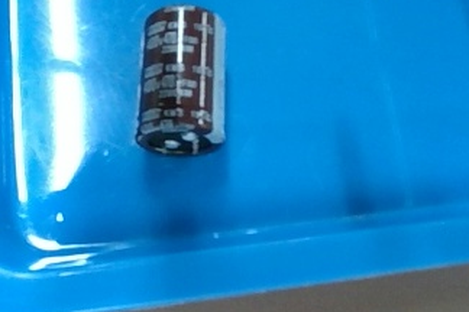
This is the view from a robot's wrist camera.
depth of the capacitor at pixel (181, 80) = 18 cm
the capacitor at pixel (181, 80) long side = 5 cm
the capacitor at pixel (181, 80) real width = 3 cm
